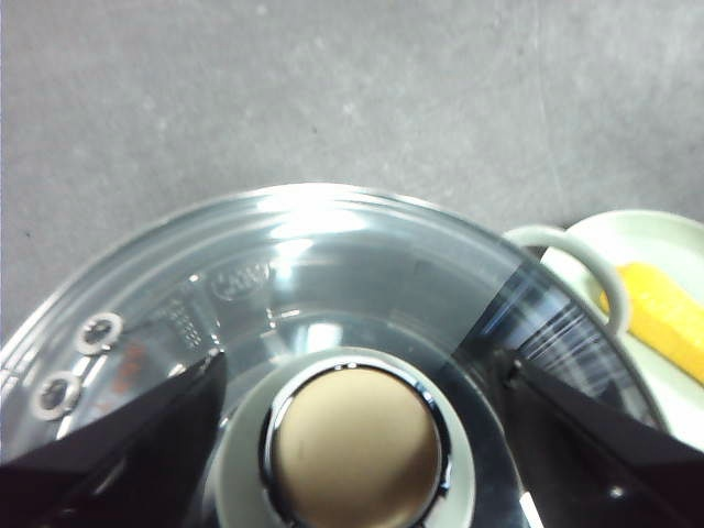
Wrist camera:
Query: If the two vertical halves of the frame changed places, would the corn be found to the right of the centre line?
Result: No
Query: Which side of the corn is its near side to the gripper, right or left, as the camera sees it?
Result: Left
